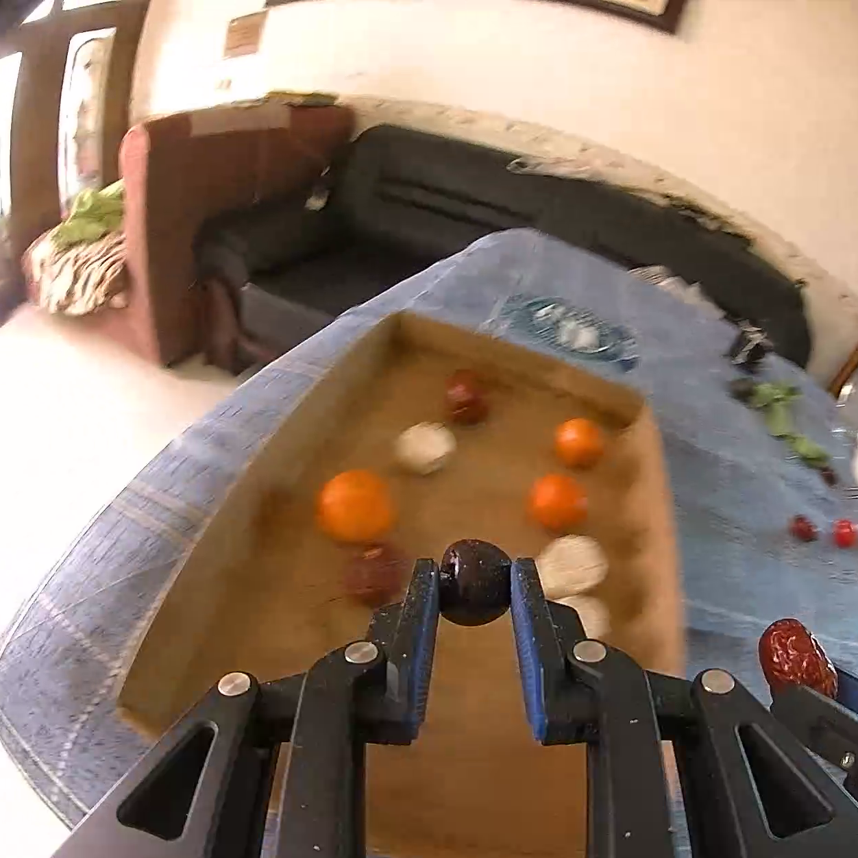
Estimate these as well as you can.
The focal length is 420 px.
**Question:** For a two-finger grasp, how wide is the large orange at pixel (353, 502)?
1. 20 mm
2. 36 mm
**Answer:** 2

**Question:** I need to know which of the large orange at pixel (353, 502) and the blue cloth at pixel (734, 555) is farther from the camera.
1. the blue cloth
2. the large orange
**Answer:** 1

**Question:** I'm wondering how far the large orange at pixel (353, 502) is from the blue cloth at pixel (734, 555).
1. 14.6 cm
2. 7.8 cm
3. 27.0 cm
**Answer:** 3

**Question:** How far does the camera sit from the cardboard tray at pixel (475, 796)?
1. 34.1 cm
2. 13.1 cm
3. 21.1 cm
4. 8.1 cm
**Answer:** 2

